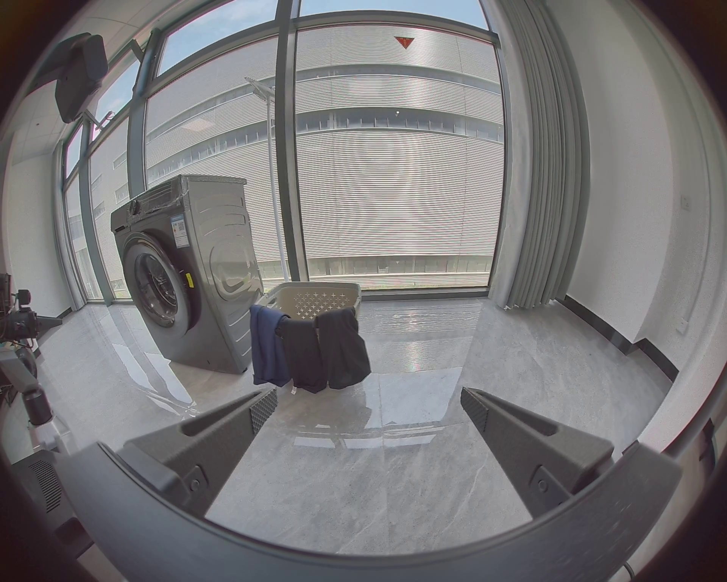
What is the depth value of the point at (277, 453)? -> 47.9 cm.
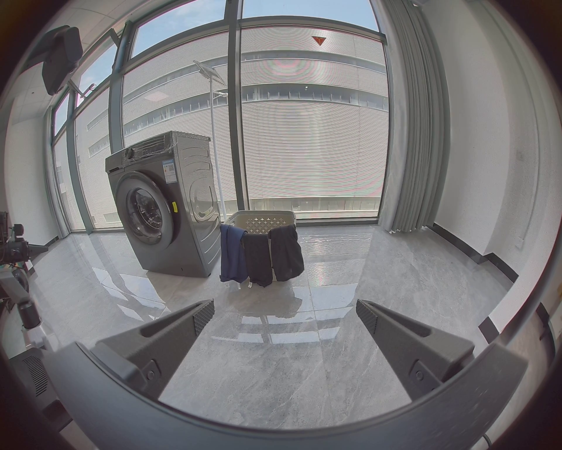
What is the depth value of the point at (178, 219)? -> 68.3 cm.
